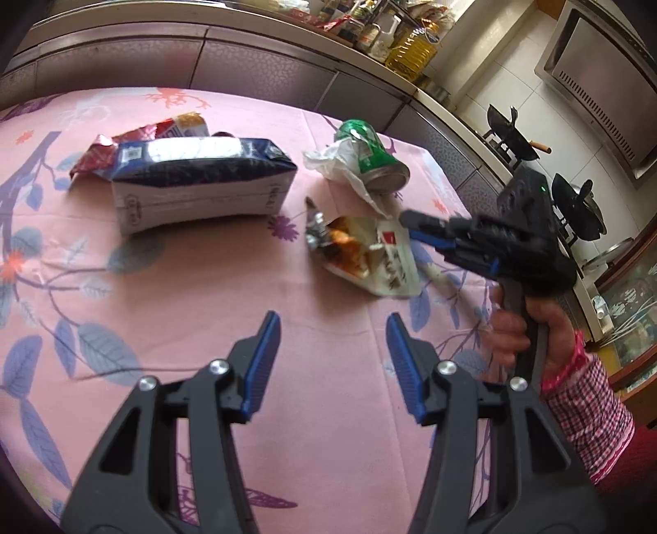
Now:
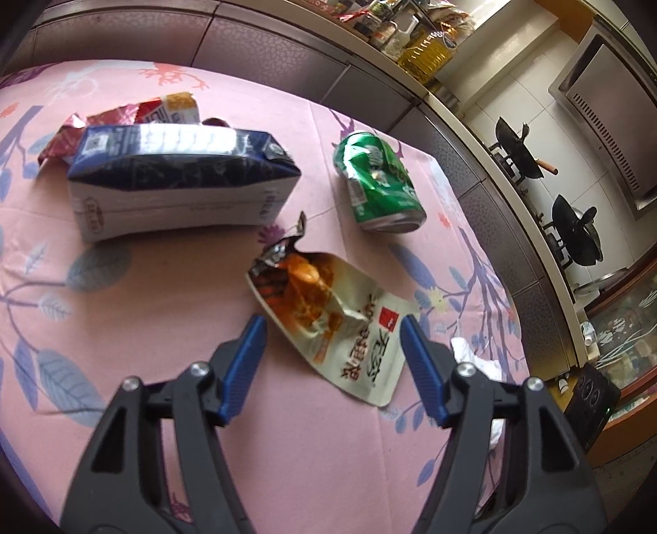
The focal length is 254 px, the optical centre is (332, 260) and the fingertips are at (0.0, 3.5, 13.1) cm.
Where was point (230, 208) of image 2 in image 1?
[242, 200]
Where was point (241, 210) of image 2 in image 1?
[251, 201]
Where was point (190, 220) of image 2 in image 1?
[211, 211]
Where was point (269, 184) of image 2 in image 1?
[272, 178]
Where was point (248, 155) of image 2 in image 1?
[254, 156]
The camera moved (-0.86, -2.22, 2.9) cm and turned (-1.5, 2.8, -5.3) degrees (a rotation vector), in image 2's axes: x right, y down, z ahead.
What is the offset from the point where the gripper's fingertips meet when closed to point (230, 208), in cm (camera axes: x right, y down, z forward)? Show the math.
In image 1: (242, 200)
Lens distortion: too large to triangulate
Depth ≈ 12.5 cm
Right of the camera ≈ -5.4 cm
Down from the camera ≈ -2.8 cm
From the fingertips = (right, down, depth) - fingertips = (-5.4, -2.8, 12.5) - (0.0, 3.5, 13.1) = (-5.4, -6.3, -0.6) cm
Between the fingers? no
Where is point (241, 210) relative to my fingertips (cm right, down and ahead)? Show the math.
In image 1: (251, 201)
Lens distortion: small
With the camera's turn undone = (251, 201) rotated by (1.5, -2.8, 5.3) degrees = (243, 185)
Disparity in y = 185 - 210 = -25 px
Pixels from centre = 185 - 260 = -75 px
Depth = (focal length · move down - pixels from centre · move ahead) / disparity = (254 · (-2.22) - (-75) · 2.9) / (-25) = (-563.88 - (-217.5)) / (-25) = -346.38 / (-25) = 13.9 cm
Right of the camera ≈ -5.3 cm
Down from the camera ≈ -2.9 cm
From the fingertips = (right, down, depth) - fingertips = (-5.3, -2.9, 13.9) - (0.0, 3.5, 13.1) = (-5.3, -6.4, 0.8) cm
Between the fingers? no
